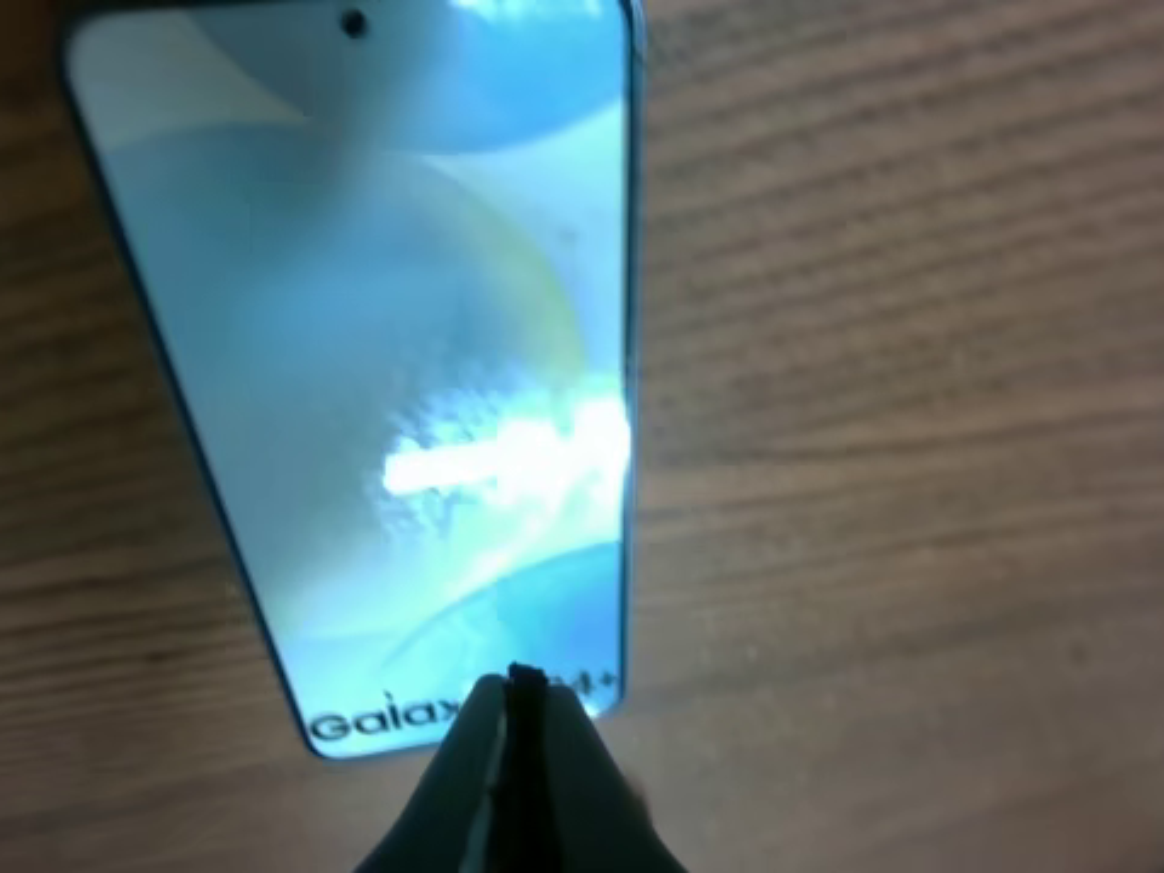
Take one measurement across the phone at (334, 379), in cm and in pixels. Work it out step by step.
Real size: about 7.5 cm
Edge pixels: (168, 379), (636, 379)
Apparent size = 636 - 168 = 468 px
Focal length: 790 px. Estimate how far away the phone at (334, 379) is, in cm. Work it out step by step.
Distance from the camera = focal length * real size / apparent size = 790 * 7.5 / 468 = 12.7 cm
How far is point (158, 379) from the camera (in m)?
0.130
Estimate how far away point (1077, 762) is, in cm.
26.9
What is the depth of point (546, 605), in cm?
16.3
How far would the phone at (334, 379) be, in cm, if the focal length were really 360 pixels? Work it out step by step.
Distance from the camera = focal length * real size / apparent size = 360 * 7.5 / 468 = 5.8 cm
